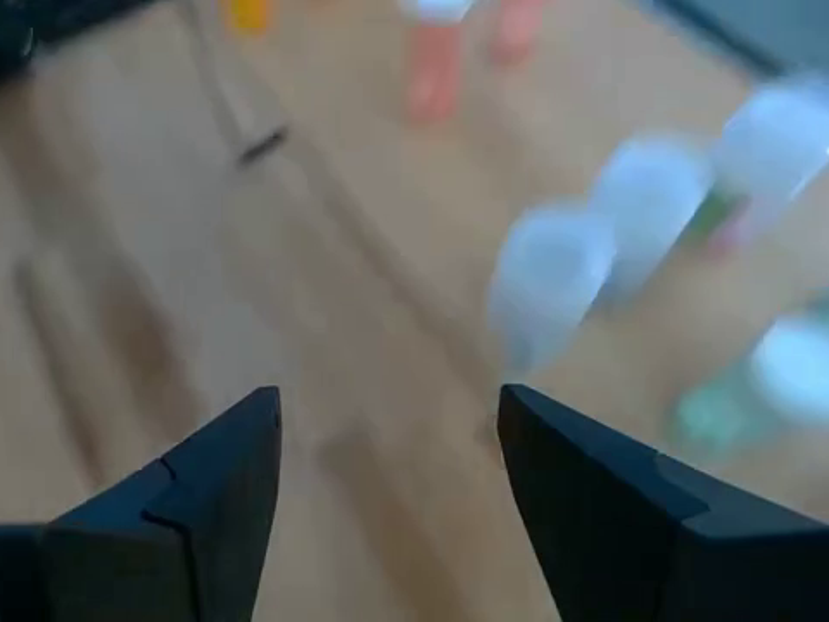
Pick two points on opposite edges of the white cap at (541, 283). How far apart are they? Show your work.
True span ~ 3.0 cm
Edge pixels: (497, 259), (588, 309)
Span in pixels = sqrt((588 - 497)**2 + (309 - 259)**2) = 104 px
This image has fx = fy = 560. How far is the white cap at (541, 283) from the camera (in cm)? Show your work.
Depth = focal length * true span / span in pixels = 560 * 3.0 / 104 = 16.2 cm
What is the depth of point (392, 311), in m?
0.39
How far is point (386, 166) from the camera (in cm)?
26.2
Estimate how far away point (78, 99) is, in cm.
50.5
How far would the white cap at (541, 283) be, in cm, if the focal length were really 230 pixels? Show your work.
Depth = focal length * true span / span in pixels = 230 * 3.0 / 104 = 6.6 cm
